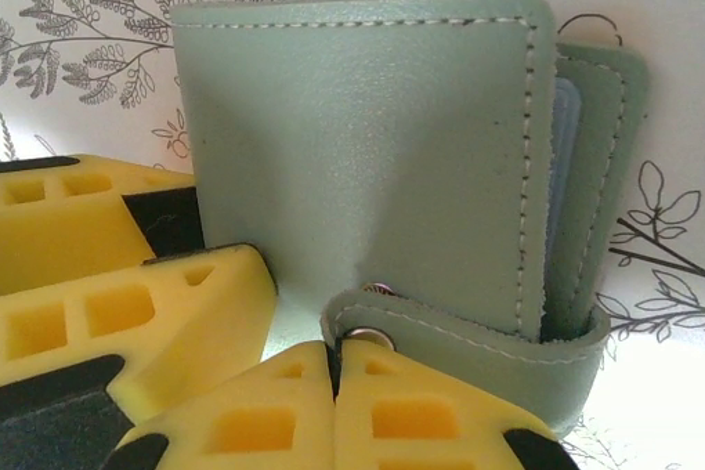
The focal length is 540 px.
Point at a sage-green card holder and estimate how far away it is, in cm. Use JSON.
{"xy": [371, 134], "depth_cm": 8.0}
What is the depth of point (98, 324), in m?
0.086
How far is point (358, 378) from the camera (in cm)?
7.6
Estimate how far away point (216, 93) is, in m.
0.095
